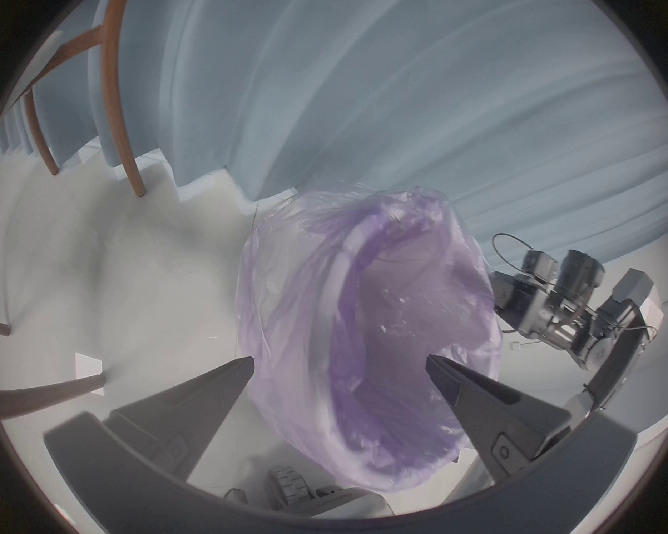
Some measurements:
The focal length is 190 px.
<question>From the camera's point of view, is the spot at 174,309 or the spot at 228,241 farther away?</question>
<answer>The spot at 228,241 is the farther one.</answer>
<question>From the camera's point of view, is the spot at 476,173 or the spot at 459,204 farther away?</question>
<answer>The spot at 459,204 is the farther one.</answer>
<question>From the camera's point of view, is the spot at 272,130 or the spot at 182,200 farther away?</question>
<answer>The spot at 182,200 is the farther one.</answer>
